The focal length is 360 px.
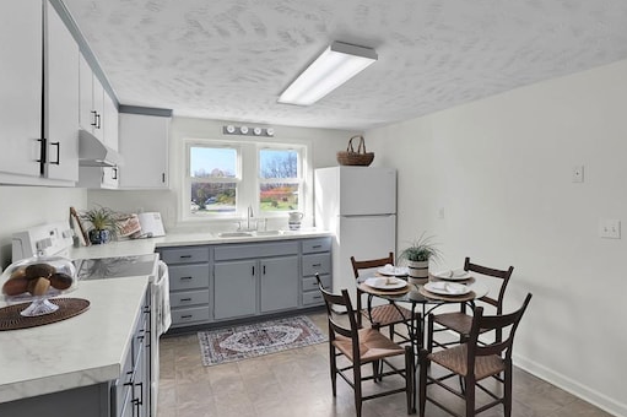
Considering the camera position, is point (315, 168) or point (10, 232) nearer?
point (10, 232)

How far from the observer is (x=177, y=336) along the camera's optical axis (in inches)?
145

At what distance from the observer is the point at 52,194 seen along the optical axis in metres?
2.78

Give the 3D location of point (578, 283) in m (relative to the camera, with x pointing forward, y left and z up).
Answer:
(2.46, -1.89, -0.54)

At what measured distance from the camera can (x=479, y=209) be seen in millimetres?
3291

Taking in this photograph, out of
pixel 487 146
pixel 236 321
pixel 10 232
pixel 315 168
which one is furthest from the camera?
pixel 315 168

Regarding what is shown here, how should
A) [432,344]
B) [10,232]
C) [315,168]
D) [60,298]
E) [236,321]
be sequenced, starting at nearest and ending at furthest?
[60,298]
[10,232]
[432,344]
[236,321]
[315,168]

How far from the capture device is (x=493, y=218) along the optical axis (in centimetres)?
313

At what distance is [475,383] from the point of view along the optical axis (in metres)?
1.89

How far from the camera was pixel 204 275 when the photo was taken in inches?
146

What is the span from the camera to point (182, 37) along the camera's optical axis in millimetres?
2111

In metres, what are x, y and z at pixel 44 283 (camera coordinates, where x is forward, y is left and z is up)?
(1.48, 1.04, -0.29)

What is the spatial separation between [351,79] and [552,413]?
106 inches

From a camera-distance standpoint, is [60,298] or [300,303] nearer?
[60,298]

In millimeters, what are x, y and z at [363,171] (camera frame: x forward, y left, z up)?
(4246, -603, 440)

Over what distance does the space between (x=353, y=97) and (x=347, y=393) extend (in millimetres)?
2426

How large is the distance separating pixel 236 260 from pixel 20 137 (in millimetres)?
2741

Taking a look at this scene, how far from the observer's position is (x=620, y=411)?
2181 mm

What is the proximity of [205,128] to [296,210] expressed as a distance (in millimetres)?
1508

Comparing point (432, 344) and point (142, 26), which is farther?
point (432, 344)

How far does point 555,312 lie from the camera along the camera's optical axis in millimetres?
2603

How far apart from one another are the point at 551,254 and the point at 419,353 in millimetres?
1337

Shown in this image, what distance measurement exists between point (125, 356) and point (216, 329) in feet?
9.03
